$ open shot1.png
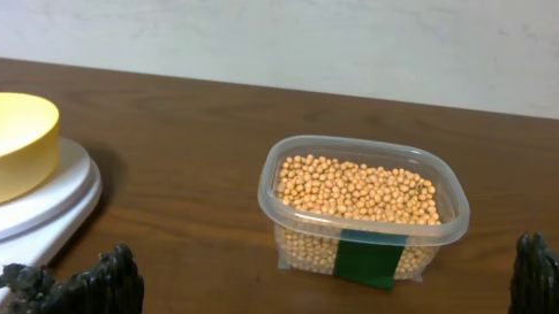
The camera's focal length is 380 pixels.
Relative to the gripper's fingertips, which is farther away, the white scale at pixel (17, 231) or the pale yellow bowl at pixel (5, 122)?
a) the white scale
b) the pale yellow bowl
b
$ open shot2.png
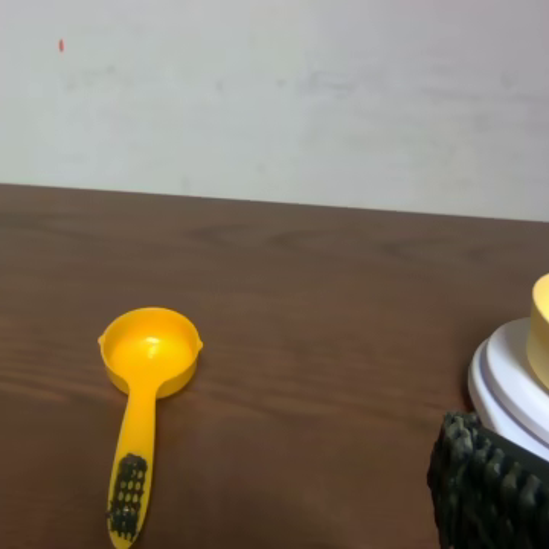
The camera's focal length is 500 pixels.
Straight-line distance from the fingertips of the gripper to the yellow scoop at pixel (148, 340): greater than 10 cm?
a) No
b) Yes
b
